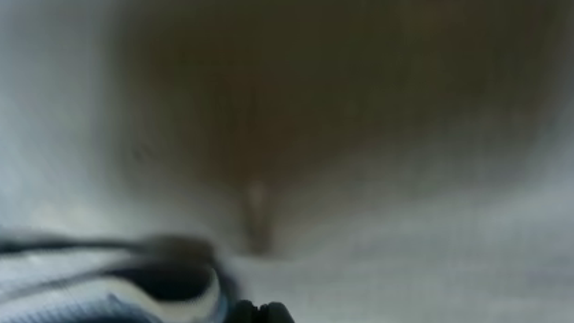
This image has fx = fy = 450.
Prompt: What's the spatial distance between the point at (40, 240) and the point at (439, 282)?
Options: 0.100m | 0.059m
Response: 0.100m

Prompt: the point at (169, 6) further from lens than the point at (439, 282)
Options: Yes | No
Response: No

Prompt: I'd like to know which is nearer the camera: the point at (510, 58) or the point at (40, 240).
Options: the point at (510, 58) | the point at (40, 240)
Response: the point at (510, 58)

Prompt: how far is the point at (388, 311) from the point at (169, 6) in real life
Options: 0.034m | 0.056m | 0.091m
Response: 0.091m

Prompt: How far apart are the point at (529, 216) and the point at (547, 237) in real space, point to point?
Response: 0.008m.

Prompt: What is the distance between the camera and the point at (388, 311)?
Options: 0.077m | 0.117m
Response: 0.117m

Prompt: the depth at the point at (529, 216)?
Options: 0.027m | 0.099m | 0.052m
Response: 0.099m

